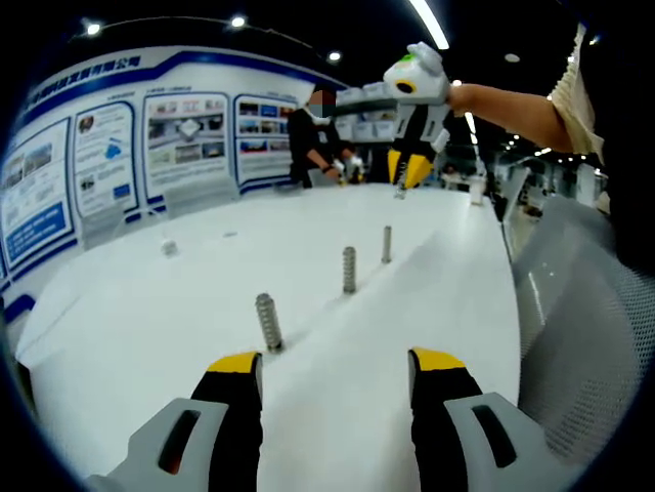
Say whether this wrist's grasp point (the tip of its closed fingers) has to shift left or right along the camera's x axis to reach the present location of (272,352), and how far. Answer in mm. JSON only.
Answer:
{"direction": "left", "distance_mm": 56}

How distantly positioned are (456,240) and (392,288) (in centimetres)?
27.0

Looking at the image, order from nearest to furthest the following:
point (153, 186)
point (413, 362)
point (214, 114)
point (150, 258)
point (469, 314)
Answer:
point (413, 362) → point (469, 314) → point (150, 258) → point (153, 186) → point (214, 114)

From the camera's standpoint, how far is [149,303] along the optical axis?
0.742 ft

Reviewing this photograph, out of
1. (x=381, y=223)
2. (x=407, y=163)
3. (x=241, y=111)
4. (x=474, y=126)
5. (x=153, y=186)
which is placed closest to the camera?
(x=407, y=163)

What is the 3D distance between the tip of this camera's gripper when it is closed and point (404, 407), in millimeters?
72

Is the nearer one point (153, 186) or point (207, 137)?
point (153, 186)

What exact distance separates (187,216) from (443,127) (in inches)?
39.41

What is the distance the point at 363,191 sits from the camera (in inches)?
49.35

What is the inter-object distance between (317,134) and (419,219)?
4.307ft

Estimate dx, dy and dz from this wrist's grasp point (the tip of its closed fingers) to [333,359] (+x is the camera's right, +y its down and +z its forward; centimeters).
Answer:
(-0.2, 3.3, 5.4)

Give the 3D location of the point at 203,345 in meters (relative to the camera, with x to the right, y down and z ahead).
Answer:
(-0.127, 0.094, 0.174)

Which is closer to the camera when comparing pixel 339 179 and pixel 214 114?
pixel 339 179

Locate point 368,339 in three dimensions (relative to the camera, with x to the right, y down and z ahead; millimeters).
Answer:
(35, 82, 189)

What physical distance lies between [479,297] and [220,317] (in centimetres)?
32.0

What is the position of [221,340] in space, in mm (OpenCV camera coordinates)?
(-109, 89, 184)

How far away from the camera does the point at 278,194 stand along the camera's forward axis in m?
1.097

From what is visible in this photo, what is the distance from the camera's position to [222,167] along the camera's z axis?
1943 mm

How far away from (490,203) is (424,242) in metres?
0.976

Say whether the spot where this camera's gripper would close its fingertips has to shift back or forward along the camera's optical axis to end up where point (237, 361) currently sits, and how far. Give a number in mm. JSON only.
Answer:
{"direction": "back", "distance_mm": 28}

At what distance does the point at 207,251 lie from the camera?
40.6 centimetres

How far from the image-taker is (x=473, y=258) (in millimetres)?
339

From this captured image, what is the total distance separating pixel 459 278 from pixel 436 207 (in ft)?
1.988

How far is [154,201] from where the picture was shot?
4.792 ft

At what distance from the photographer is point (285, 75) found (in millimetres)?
2112

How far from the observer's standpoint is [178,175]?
1.593 meters

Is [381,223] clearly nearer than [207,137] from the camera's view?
Yes
